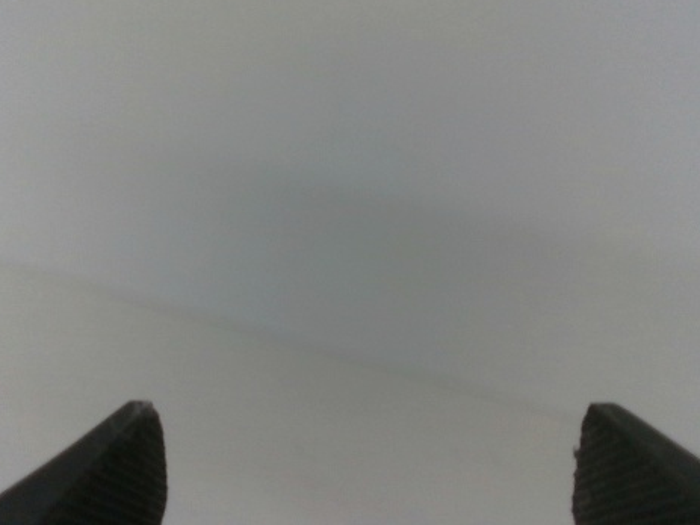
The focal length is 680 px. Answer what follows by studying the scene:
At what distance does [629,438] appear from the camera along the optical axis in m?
0.103

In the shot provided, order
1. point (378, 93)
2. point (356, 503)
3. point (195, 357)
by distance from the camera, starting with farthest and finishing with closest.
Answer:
point (195, 357)
point (378, 93)
point (356, 503)

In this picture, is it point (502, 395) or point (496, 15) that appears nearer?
point (496, 15)

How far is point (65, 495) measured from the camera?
8.2 cm

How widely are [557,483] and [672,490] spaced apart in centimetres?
49.6

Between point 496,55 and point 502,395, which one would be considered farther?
point 502,395

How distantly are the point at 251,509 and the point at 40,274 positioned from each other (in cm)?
37.8

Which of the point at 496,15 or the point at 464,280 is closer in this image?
the point at 496,15

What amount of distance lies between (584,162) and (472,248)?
113 mm

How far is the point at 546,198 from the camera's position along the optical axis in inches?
22.14

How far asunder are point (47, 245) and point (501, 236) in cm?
44.9

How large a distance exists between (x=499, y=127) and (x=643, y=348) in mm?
226

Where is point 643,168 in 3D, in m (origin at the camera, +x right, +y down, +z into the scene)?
(0.227, -0.072, 0.539)

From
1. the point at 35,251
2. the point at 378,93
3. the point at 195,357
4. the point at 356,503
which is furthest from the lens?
the point at 35,251

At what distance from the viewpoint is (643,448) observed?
100mm

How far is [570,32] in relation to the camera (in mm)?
515

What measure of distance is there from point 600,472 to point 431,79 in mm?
471

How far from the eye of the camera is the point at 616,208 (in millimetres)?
554

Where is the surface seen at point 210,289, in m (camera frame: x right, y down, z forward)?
(-0.137, 0.027, 0.666)

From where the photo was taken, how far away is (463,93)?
545 mm

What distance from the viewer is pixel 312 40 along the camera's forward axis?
553mm

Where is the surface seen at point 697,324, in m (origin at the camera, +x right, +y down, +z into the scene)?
(0.286, 0.051, 0.574)

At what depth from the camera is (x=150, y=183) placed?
635 mm
